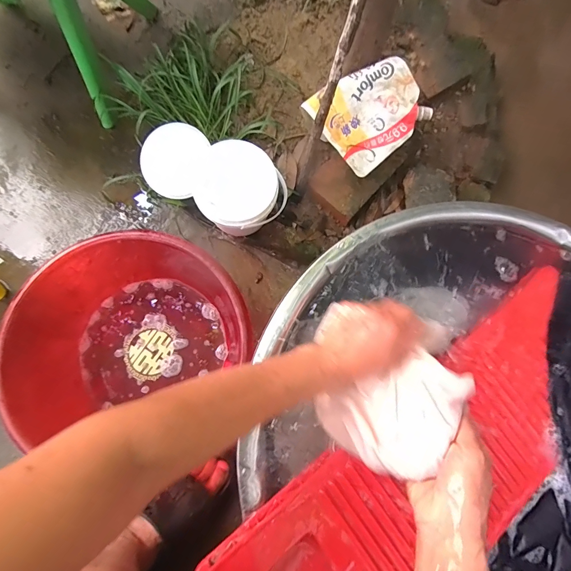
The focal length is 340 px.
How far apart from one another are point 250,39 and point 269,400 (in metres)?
0.742

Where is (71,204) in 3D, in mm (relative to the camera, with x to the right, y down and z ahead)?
(-416, -156, 660)

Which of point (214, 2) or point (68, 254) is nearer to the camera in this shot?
point (68, 254)

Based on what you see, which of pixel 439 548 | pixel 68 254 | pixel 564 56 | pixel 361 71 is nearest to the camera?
pixel 439 548

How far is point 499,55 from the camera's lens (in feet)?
2.691

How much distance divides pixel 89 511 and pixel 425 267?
451 mm

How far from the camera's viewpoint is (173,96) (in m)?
0.620

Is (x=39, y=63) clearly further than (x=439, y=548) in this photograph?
Yes

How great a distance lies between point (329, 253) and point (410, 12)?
589 millimetres

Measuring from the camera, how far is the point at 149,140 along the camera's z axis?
0.581 meters

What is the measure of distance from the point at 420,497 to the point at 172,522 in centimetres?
37.7

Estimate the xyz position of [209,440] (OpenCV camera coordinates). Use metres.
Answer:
(-0.062, 0.126, 0.276)

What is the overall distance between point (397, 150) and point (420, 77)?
20.3 cm

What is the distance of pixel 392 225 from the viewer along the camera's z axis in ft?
1.599

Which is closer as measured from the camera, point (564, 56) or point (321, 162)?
point (321, 162)

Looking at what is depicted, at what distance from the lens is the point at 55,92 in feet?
2.405

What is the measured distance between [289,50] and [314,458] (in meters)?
0.754

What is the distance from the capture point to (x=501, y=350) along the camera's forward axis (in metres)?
0.481

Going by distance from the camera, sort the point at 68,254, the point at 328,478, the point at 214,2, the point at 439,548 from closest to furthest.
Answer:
the point at 439,548
the point at 328,478
the point at 68,254
the point at 214,2

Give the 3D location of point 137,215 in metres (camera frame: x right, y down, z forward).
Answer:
(-0.285, -0.134, 0.654)

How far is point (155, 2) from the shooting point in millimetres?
776

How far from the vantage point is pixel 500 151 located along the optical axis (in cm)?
67.6

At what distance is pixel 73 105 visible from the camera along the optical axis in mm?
770
